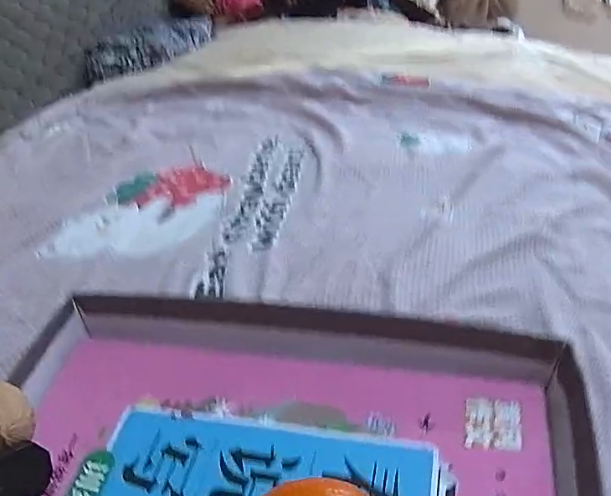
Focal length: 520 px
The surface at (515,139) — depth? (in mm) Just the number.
534

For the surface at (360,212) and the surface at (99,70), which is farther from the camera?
surface at (99,70)

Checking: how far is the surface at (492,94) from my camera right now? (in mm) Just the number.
677

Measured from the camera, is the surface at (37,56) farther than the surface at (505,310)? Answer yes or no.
Yes

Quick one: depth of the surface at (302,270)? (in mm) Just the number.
354

